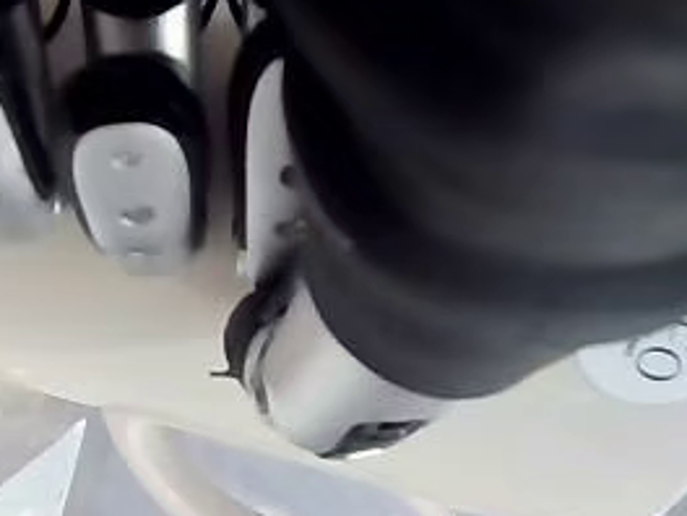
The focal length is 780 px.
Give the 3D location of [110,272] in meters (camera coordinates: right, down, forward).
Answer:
(-0.040, 0.003, 0.131)

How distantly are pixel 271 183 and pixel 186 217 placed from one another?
0.02 m

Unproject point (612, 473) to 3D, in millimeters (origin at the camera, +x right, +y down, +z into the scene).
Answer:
(45, 37, 141)

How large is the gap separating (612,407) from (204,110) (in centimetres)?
8.2

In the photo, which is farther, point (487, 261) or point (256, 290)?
point (256, 290)

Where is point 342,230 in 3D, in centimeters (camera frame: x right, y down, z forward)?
(0.0, -0.3, 7.6)

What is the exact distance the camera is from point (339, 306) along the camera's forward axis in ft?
0.28

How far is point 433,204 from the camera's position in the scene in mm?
70

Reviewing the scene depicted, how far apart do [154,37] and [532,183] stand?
0.05 metres

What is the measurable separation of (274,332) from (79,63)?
4.4cm

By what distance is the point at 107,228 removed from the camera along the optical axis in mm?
106

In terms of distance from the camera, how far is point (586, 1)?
2.18 inches

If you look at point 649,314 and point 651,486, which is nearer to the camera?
point 649,314

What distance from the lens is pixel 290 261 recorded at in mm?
98

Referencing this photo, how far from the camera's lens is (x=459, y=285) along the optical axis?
7.5 centimetres

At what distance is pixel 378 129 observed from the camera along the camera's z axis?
0.07 metres

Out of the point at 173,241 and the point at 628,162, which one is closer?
the point at 628,162

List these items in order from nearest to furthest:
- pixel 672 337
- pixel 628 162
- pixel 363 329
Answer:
pixel 628 162 < pixel 363 329 < pixel 672 337

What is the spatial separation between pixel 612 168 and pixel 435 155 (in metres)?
0.01

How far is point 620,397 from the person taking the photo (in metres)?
0.13

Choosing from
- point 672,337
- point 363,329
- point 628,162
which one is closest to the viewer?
point 628,162

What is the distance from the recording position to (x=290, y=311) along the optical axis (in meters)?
0.10

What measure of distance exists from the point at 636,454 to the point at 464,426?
28 mm
